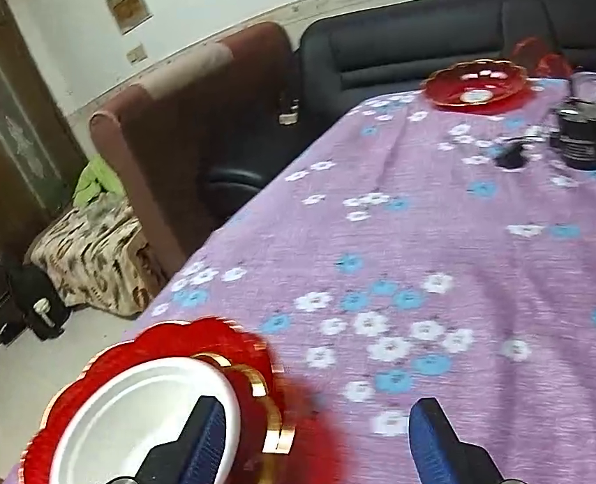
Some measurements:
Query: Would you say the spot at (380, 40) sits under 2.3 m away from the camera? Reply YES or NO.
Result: YES.
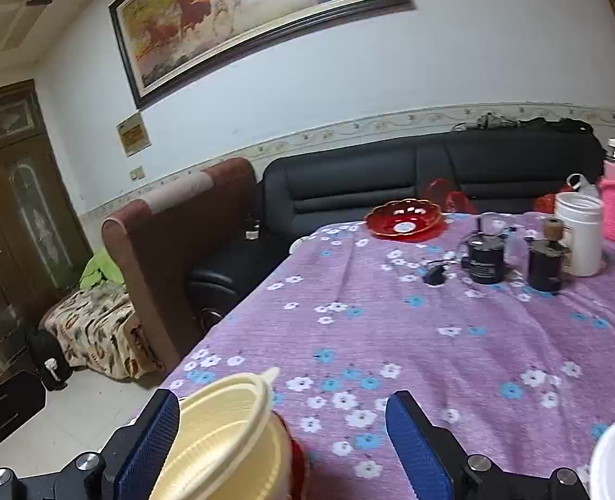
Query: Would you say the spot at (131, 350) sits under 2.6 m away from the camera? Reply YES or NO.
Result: YES.
